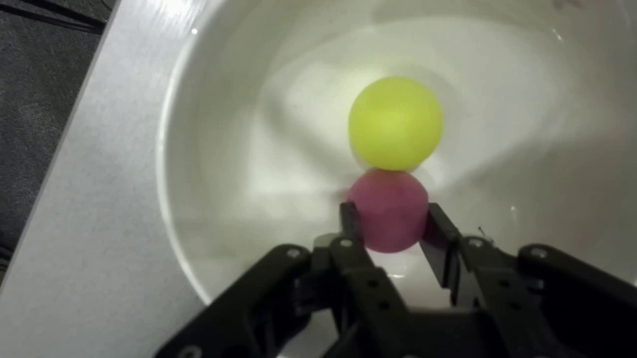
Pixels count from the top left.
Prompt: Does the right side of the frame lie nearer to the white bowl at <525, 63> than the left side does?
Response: yes

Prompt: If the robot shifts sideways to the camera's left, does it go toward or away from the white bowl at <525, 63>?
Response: away from

